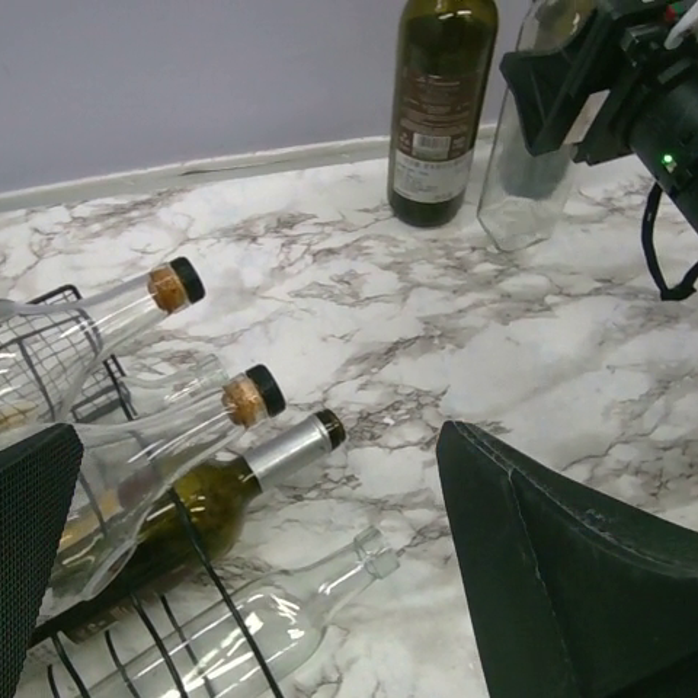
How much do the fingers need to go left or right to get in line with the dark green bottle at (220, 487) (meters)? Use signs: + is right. -0.035
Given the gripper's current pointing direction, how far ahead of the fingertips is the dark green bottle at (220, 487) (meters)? 0.113
